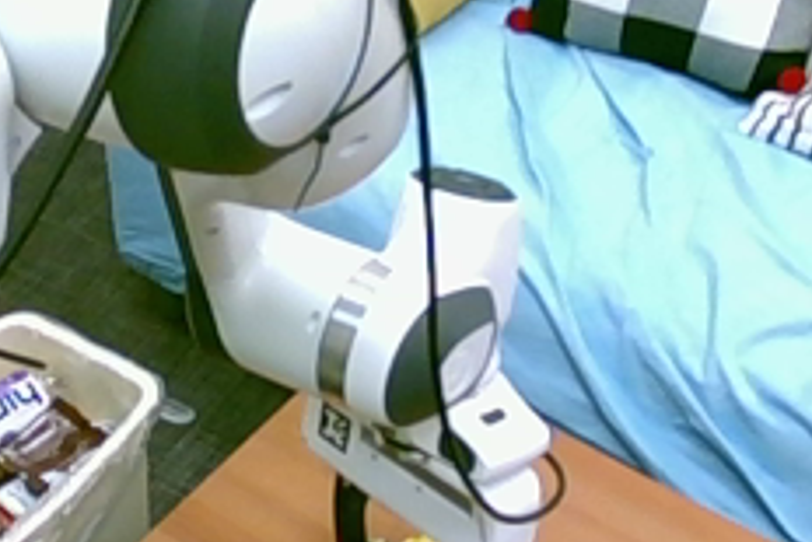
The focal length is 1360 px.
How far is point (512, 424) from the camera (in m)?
0.887
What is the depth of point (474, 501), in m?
0.902
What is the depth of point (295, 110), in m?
0.416
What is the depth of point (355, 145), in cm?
59.0
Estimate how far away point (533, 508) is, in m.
0.897
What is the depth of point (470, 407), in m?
0.887
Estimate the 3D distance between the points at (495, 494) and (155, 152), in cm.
50.1
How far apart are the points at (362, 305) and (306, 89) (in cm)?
37.4
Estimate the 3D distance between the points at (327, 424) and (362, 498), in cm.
6.1
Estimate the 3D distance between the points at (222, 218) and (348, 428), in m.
0.284
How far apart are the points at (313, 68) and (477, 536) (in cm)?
54.6
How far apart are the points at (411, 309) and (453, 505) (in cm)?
19.4
